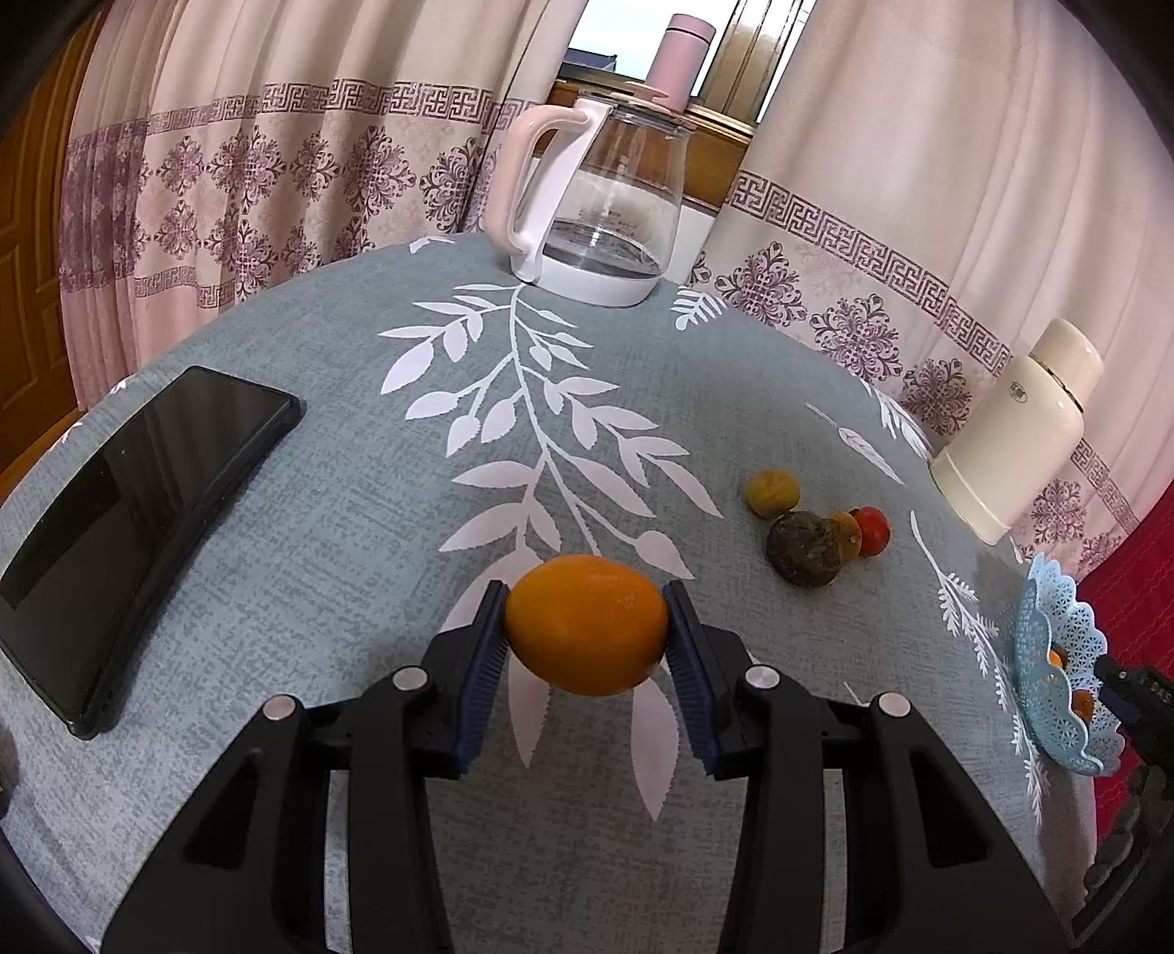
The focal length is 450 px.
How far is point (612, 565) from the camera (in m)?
0.108
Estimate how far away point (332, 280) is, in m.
0.253
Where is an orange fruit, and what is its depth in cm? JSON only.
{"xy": [585, 621], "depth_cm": 9.7}
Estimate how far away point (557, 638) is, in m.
0.097
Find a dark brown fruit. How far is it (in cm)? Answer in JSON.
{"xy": [800, 541], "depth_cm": 19.5}
